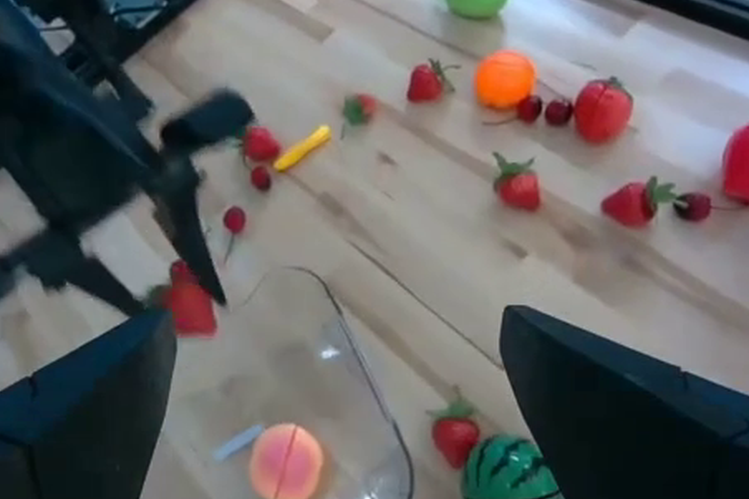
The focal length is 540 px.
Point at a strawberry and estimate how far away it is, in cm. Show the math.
Position in the image: (516, 186)
Endpoints: (517, 163), (517, 208)
Size in the image = 208 - 163 = 45 px
True size: about 3.7 cm
Depth = focal length * true size / size in the image = 540 * 3.7 / 45 = 44.4 cm
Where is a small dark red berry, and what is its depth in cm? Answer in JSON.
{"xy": [693, 206], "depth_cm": 39.9}
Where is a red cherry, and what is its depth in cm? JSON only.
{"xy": [236, 214], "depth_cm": 50.7}
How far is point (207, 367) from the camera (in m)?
0.46
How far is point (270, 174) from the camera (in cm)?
53.5
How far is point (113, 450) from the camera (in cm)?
7.7
